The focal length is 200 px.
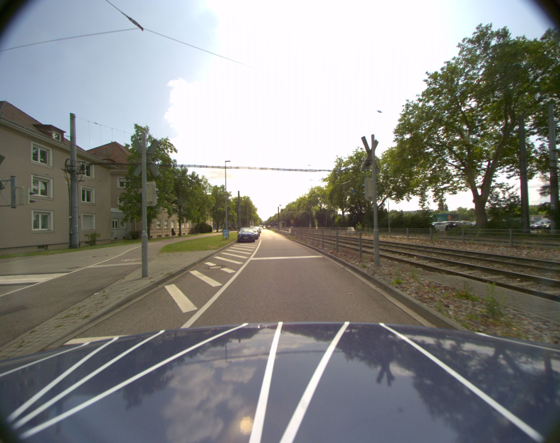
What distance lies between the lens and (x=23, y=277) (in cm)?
730

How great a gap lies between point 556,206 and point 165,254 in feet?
96.3

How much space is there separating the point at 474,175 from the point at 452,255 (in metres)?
23.5

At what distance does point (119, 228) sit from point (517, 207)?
49619mm

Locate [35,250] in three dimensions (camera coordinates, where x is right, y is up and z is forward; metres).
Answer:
(-21.10, -2.29, 16.92)

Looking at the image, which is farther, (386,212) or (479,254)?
(386,212)

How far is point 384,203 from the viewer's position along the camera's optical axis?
135ft

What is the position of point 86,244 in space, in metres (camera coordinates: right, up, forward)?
(-21.71, -2.34, 21.94)

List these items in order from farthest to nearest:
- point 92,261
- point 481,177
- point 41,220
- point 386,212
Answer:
point 386,212
point 481,177
point 41,220
point 92,261

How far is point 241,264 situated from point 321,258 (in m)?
4.11

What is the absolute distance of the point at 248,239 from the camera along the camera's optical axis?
19.6 meters

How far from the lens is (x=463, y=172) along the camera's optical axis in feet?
83.6

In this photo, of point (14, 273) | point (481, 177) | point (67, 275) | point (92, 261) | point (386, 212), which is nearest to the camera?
point (67, 275)

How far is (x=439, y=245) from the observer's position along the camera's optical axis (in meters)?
14.7

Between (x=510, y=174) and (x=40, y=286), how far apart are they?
4100cm

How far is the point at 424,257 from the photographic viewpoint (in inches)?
426

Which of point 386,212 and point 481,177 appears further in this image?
point 386,212

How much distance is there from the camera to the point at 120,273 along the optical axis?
299 inches

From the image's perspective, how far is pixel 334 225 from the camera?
206 ft

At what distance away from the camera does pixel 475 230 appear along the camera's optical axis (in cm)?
2185

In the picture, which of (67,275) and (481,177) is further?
(481,177)

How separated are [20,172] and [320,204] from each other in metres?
64.9

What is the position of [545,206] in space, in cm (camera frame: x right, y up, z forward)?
(2259, 144, 1679)
